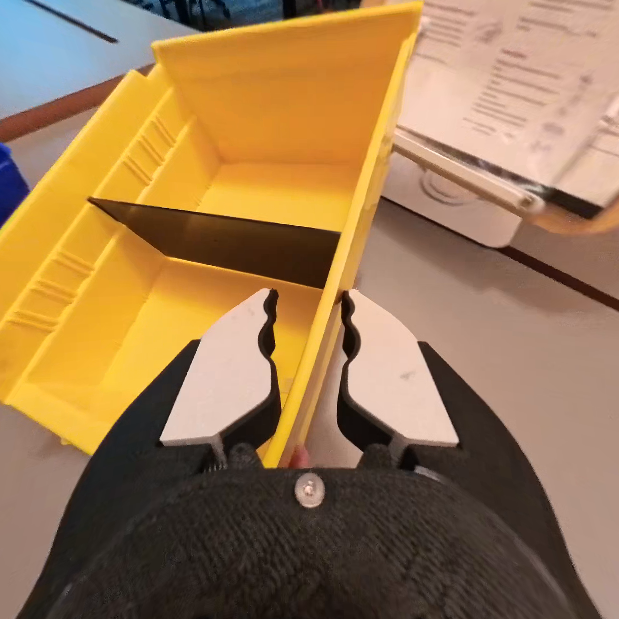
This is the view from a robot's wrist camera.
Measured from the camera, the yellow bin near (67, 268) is 184 mm away.
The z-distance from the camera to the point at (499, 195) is 253 mm.
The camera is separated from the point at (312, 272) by 179 mm.
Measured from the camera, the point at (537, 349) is 285 mm away.
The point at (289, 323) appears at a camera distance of 202 mm.
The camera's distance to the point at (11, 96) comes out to 471 mm.
